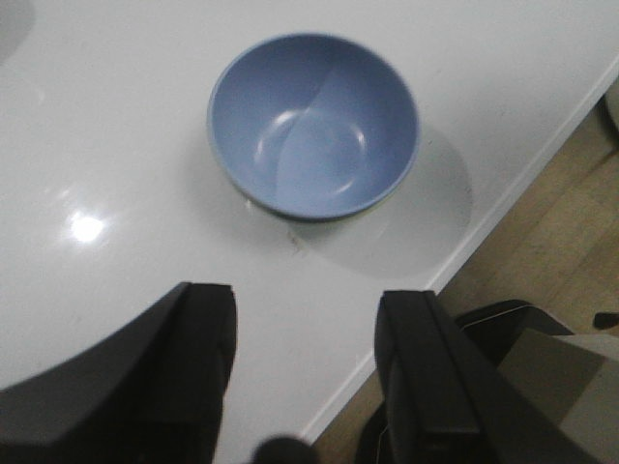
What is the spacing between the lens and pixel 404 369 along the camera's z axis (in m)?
0.088

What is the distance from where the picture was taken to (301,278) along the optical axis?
1.114ft

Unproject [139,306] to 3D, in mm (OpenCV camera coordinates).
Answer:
(-120, 67, 337)

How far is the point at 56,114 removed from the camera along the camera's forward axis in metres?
0.387

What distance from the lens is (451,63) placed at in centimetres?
39.1

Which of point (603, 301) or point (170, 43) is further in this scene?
point (603, 301)

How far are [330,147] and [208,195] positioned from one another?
99 mm

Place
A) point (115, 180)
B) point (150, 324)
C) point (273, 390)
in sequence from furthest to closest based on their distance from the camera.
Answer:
point (115, 180) > point (273, 390) > point (150, 324)

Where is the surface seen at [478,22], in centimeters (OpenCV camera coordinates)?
(14.1, -15.9, 40.2)

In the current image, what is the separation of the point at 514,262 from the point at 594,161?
0.343 m

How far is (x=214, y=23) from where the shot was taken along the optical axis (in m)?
0.410

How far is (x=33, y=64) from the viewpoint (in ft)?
1.320

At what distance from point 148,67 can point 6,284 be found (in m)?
0.199

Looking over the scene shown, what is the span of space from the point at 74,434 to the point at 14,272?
1.118 feet

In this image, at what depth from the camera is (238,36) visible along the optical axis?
406mm

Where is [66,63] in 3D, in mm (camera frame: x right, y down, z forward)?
(-203, -124, 401)

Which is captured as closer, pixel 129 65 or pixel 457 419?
pixel 457 419

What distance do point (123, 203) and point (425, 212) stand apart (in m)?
0.226

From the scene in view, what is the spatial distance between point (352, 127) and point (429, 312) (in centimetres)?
27.1

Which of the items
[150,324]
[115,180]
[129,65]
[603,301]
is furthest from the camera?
[603,301]

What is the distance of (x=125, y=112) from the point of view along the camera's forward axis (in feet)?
1.266

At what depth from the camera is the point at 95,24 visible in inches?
16.24

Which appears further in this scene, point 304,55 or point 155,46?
point 155,46
